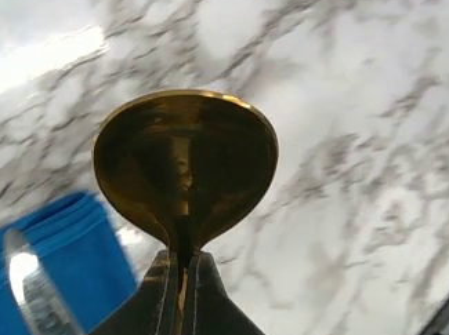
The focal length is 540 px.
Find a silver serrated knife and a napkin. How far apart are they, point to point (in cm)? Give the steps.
Silver serrated knife: pixel (54, 328), depth ≈ 28.0 cm
Napkin: pixel (69, 232), depth ≈ 28.1 cm
Gap across the image ≈ 5.1 cm
Depth gap = 28.1 - 28.0 = 0.1 cm
Total distance = √(gap across the image² + depth gap²) = √(5.1² + 0.1²) = 5.1 cm
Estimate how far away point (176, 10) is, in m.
0.342
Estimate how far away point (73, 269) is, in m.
0.287
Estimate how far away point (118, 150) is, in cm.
12.1
